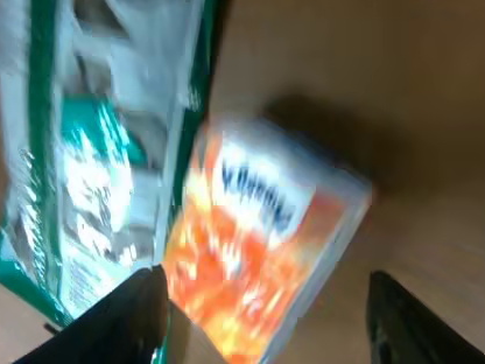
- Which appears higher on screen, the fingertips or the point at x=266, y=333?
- The fingertips are higher in the picture.
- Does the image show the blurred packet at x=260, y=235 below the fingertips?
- No.
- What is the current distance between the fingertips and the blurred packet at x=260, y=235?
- Close to 2.4 centimeters.
